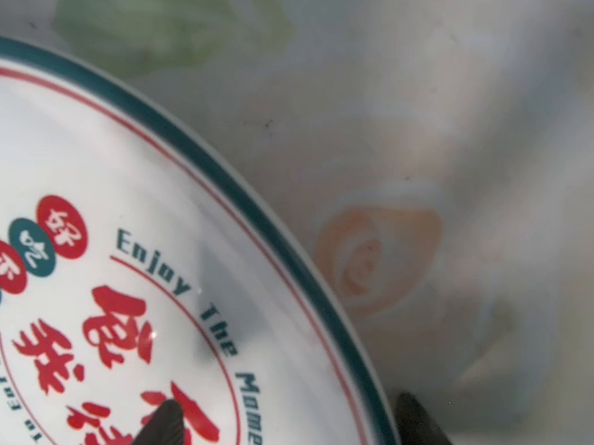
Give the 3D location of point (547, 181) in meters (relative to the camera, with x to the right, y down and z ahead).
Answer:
(0.046, -0.007, 0.073)

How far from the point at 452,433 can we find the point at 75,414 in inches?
4.81

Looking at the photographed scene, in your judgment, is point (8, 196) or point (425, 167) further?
point (8, 196)

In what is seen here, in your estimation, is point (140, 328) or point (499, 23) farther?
point (140, 328)

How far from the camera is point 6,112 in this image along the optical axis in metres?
0.084

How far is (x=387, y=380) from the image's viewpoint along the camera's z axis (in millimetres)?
99

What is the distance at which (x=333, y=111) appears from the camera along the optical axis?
81mm

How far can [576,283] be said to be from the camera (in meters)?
0.078

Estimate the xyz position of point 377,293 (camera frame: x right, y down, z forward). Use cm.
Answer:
(1.8, 1.5, 9.2)

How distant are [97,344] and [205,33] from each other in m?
0.092

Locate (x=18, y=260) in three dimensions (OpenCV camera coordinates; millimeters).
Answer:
(-86, 11, 115)

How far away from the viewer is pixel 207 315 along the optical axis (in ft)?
0.294

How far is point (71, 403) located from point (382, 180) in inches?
5.05

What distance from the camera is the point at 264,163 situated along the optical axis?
3.60 inches

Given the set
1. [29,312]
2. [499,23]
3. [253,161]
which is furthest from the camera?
[29,312]

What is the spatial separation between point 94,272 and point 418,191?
0.088 m

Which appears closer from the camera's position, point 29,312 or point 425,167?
point 425,167

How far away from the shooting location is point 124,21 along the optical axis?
0.091 m

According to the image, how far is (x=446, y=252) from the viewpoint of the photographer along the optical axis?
84 millimetres

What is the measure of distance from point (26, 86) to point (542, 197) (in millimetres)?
107

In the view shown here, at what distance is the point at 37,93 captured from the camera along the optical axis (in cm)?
7.8

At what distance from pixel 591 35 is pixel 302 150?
2.12 inches

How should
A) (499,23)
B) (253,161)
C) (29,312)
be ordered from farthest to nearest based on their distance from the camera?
1. (29,312)
2. (253,161)
3. (499,23)
